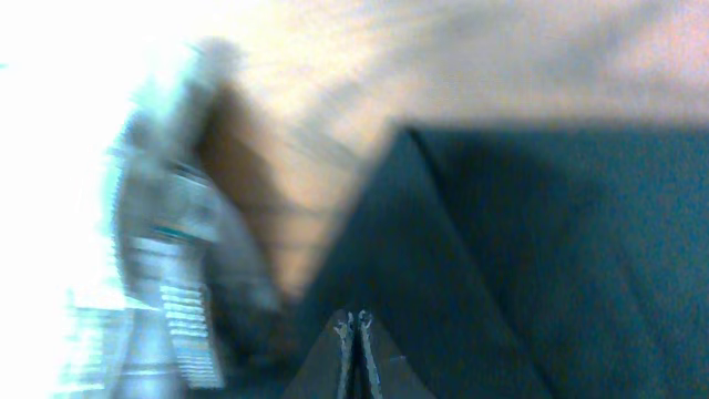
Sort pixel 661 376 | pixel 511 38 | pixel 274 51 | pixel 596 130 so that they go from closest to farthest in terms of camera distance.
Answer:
1. pixel 661 376
2. pixel 596 130
3. pixel 511 38
4. pixel 274 51

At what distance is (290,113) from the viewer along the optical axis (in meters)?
0.17

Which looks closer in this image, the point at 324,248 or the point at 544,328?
the point at 544,328

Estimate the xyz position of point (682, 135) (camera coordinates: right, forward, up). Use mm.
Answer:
(109, 120, 22)

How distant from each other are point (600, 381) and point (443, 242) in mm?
64

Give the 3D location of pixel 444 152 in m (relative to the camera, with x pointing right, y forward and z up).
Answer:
(0.035, 0.144, 0.019)

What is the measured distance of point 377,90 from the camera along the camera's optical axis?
0.533 ft

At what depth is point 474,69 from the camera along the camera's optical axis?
15.0cm

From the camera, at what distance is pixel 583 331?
115 mm

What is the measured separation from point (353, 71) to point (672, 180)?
0.13m

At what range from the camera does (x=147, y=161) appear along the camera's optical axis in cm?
12.9

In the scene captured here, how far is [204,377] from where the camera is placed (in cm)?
11.2

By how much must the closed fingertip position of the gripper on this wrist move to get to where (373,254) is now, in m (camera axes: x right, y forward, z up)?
(0.007, 0.047, 0.012)

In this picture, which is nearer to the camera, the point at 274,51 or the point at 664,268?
the point at 664,268

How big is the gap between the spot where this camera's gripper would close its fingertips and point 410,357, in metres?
0.04

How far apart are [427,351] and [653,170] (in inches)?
3.88

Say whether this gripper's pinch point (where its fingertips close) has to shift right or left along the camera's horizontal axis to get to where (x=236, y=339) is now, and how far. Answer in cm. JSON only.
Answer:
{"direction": "left", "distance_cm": 4.5}

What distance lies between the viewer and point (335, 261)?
14.6 cm

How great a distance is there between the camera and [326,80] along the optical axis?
0.568 ft

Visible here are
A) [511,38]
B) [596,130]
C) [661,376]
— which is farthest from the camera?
[511,38]

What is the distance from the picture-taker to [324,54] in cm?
17.8

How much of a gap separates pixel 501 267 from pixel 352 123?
8.6 centimetres

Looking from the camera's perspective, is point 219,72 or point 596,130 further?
point 219,72

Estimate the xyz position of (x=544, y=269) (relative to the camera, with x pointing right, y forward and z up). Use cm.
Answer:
(6.4, 12.3, -2.4)

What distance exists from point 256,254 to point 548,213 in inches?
4.55

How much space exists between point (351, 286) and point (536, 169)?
8.2 centimetres

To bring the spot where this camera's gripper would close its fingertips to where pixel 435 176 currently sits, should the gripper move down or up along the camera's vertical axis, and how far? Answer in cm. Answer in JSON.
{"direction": "up", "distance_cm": 4.3}
